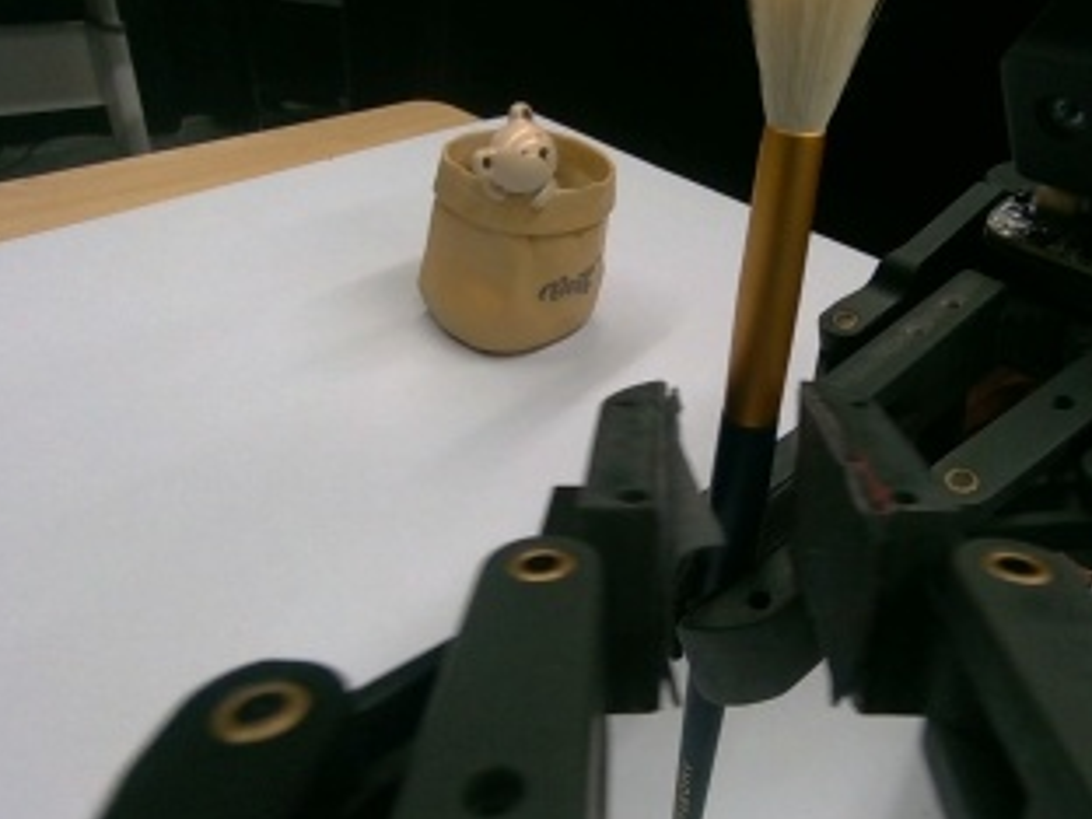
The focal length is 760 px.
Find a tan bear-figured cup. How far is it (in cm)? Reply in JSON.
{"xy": [512, 264], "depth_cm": 31.8}
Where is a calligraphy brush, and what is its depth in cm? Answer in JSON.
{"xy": [813, 54], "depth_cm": 7.4}
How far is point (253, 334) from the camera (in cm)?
32.6
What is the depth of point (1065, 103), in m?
0.137
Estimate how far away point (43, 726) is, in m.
0.189
